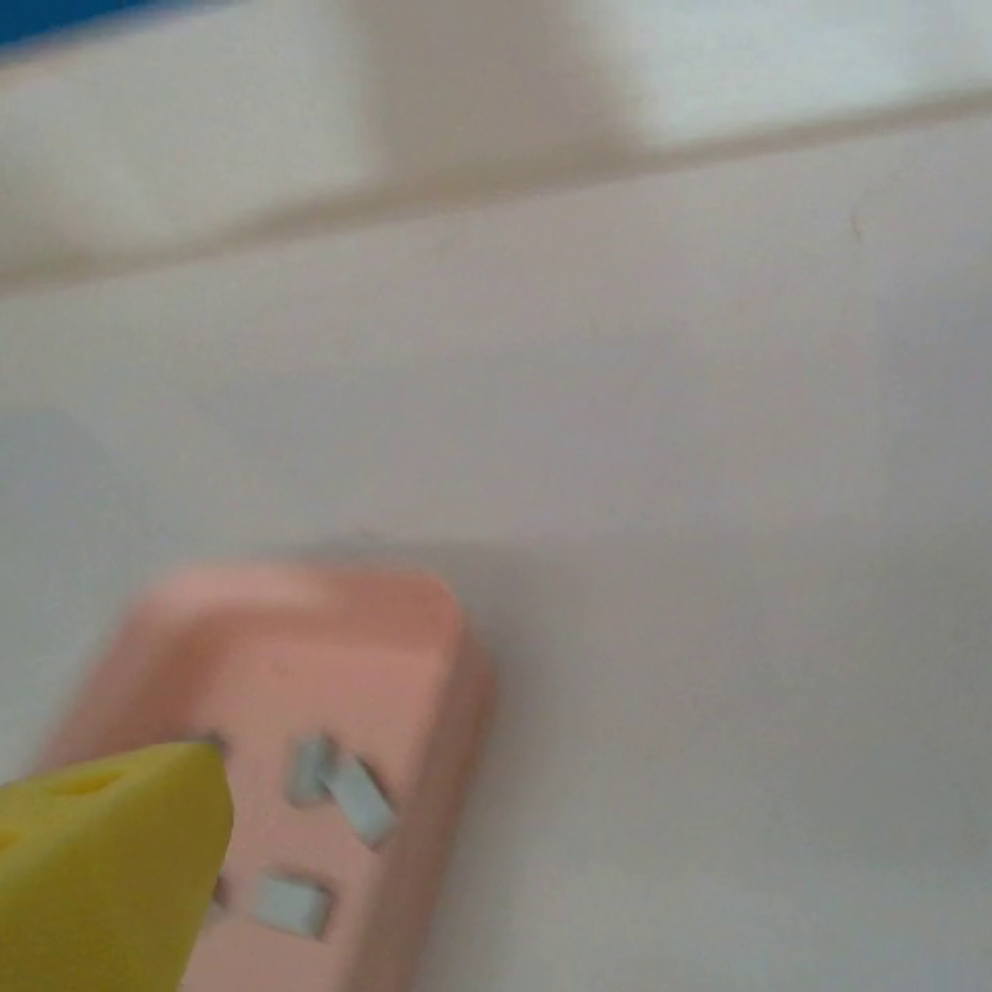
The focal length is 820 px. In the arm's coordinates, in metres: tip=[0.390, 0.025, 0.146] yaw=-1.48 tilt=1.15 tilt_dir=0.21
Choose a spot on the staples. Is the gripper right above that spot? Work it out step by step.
Staples: pixel (346, 796)
Spot straight below the gripper: (765, 975)
Offset right in the picture ~ -0.128 m
Offset up in the picture ~ 0.053 m
Picture right, in the arm's axes = (cos(yaw), sin(yaw)) = (cos(-1.48), sin(-1.48)) = (0.091, -0.996)
Picture up, in the arm's axes = (-sin(yaw), cos(yaw)) = (0.996, 0.091)
Move = offset right * picture right + offset up * picture up = -0.128 * (0.091, -0.996) + 0.053 * (0.996, 0.091) = (0.041, 0.132) m
New position = tip + move = (0.390, 0.025) + (0.041, 0.132) = (0.431, 0.157) m
Length of the move = sqrt(0.041**2 + 0.132**2) = 0.138 m
Lined up (within 0.02 m)? 0.138 >= 0.02, so no
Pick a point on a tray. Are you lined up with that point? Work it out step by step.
Tray: pixel (271, 662)
Spot straight below the gripper: (765, 975)
Offset right in the picture ~ -0.173 m
Offset up in the picture ~ 0.105 m
Picture right, in the arm's axes = (cos(yaw), sin(yaw)) = (cos(-1.48), sin(-1.48)) = (0.091, -0.996)
Picture up, in the arm's axes = (-sin(yaw), cos(yaw)) = (0.996, 0.091)
Move = offset right * picture right + offset up * picture up = -0.173 * (0.091, -0.996) + 0.105 * (0.996, 0.091) = (0.089, 0.182) m
New position = tip + move = (0.390, 0.025) + (0.089, 0.182) = (0.479, 0.207) m
Length of the move = sqrt(0.089**2 + 0.182**2) = 0.203 m
Lined up (within 0.02 m)? 0.203 >= 0.02, so no
